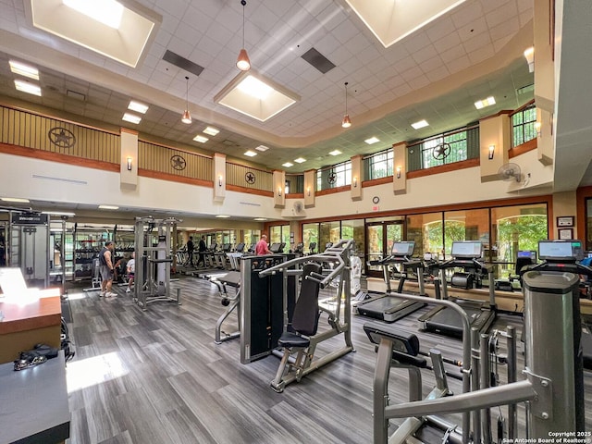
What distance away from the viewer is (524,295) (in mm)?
951

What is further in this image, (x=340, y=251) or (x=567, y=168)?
(x=567, y=168)

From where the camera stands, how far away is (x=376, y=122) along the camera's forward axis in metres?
8.94

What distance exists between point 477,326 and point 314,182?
9.00 m

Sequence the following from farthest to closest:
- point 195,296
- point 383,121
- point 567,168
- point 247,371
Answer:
point 383,121 → point 195,296 → point 567,168 → point 247,371

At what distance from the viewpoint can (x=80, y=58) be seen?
255 inches

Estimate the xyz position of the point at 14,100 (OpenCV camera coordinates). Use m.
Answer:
(-8.65, -3.74, 7.91)

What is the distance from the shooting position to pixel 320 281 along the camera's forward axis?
282 cm

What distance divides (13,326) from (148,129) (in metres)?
10.7

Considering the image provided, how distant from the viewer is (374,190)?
32.9ft

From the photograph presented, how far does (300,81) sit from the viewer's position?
722 centimetres

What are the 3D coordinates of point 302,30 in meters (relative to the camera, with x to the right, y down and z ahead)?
(0.15, -4.07, 5.46)

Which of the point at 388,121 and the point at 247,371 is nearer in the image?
the point at 247,371

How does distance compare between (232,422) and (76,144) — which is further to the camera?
(76,144)

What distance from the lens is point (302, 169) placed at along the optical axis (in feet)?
49.4

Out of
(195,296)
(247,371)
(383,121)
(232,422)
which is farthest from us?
(383,121)

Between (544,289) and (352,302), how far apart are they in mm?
5573

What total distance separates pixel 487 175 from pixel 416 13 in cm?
449

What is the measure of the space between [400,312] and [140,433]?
465 cm

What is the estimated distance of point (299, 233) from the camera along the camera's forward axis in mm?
13289

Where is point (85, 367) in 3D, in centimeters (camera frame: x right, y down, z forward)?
(-255, 177, 312)

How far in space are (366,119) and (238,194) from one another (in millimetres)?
5782

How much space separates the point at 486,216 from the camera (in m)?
7.80
